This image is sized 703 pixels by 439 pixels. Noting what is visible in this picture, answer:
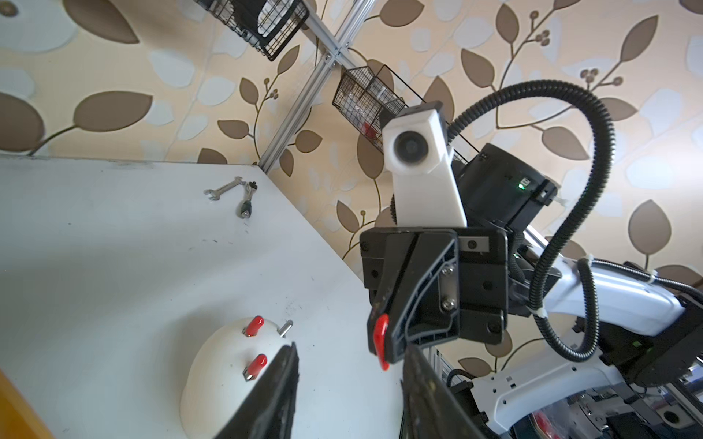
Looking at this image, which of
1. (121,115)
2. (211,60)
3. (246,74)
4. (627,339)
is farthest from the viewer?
(246,74)

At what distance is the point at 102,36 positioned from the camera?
347mm

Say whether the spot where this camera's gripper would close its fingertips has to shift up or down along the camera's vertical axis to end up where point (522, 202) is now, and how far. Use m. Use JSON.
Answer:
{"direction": "up", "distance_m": 0.065}

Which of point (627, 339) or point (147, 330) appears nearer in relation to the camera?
point (147, 330)

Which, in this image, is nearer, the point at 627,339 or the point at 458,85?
the point at 627,339

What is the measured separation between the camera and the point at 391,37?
2.228 feet

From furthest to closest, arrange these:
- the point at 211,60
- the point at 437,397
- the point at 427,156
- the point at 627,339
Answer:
the point at 211,60
the point at 627,339
the point at 427,156
the point at 437,397

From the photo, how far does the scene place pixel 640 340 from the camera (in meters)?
0.332

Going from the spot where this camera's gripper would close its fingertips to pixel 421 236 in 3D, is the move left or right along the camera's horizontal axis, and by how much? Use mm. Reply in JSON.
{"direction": "right", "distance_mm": 50}

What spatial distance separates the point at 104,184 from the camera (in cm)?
40.3

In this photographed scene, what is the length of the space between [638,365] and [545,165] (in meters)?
0.418

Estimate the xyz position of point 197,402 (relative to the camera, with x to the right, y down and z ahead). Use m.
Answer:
(-0.151, 0.171, 0.242)

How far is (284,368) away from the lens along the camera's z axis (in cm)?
7.9

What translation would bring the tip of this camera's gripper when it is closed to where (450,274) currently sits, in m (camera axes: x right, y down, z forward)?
(0.069, -0.014, 0.074)

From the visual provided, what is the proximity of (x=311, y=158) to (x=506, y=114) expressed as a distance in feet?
1.837

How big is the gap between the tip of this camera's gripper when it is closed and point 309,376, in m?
0.379

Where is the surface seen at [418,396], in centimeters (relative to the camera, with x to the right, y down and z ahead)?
(2.1, 5.1, 7.5)

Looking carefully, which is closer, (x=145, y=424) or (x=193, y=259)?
(x=145, y=424)

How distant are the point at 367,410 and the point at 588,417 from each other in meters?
1.131

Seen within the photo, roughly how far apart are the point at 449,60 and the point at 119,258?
788mm

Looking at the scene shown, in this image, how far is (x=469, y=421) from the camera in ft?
0.201

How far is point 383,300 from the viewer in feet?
0.448

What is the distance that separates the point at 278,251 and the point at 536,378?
0.531m

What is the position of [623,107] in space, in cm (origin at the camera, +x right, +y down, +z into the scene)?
(59.8, -22.8, 53.7)

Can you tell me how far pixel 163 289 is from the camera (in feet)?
1.159

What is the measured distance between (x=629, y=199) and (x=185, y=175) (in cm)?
100.1

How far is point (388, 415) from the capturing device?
1.527 ft
